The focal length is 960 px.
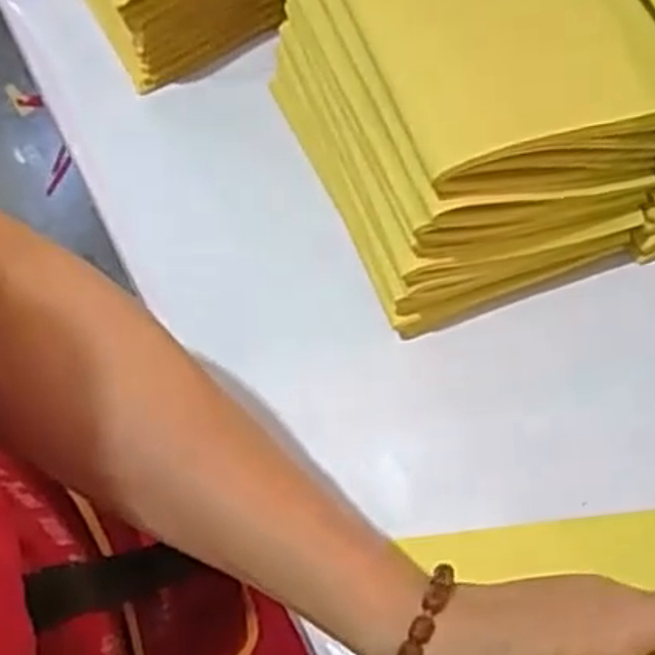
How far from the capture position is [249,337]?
49.2 centimetres

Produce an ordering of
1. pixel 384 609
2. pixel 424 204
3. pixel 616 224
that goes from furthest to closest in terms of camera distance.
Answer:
pixel 616 224, pixel 424 204, pixel 384 609

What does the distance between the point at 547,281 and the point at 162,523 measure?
0.215 m

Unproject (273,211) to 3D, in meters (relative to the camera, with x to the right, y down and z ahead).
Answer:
(-0.027, -0.060, 0.510)

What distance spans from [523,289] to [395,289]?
0.233 ft

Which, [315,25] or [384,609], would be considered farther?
[315,25]

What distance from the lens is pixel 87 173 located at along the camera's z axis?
0.523 meters

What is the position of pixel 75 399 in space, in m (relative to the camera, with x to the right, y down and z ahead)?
(-0.084, 0.024, 0.325)

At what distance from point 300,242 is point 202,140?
0.079 metres

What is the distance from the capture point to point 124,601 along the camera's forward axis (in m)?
0.461

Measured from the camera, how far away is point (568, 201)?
0.400 m

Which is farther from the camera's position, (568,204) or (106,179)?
(106,179)

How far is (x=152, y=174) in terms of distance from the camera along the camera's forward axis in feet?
1.706

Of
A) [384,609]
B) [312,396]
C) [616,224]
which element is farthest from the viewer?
[312,396]

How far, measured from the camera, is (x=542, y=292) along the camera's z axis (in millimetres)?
453

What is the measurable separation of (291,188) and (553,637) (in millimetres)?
284

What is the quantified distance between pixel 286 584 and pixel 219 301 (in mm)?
202

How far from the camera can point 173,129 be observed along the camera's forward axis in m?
0.524

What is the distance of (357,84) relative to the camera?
1.384ft

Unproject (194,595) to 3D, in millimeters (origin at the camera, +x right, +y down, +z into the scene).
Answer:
(-77, 156, 556)

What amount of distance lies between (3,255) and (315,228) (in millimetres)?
210

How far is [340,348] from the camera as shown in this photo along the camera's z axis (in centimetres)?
48.1
